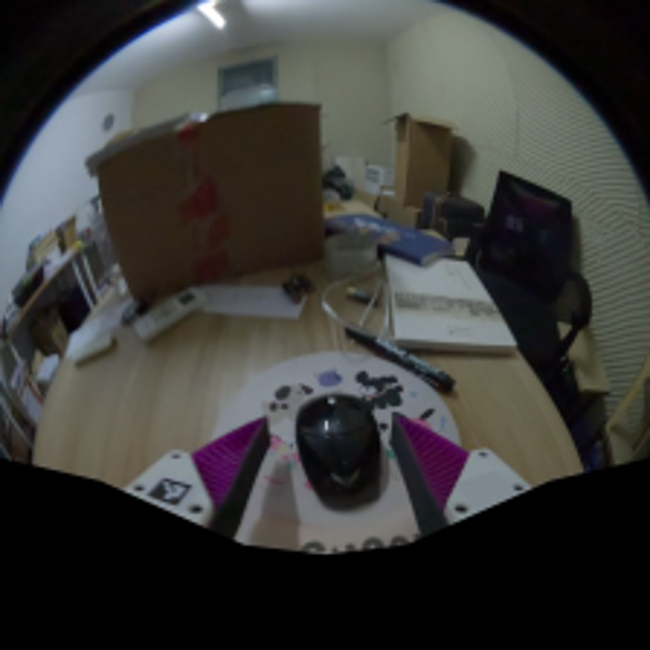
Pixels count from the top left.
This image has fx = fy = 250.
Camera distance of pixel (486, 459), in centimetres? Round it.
It's 8 cm away.
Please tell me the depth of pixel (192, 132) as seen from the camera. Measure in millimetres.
Depth: 271 mm.
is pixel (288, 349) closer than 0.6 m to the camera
yep
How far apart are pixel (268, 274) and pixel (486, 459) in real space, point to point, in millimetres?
447 mm
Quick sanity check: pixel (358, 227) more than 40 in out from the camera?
nope
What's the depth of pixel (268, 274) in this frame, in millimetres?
Depth: 463 mm.
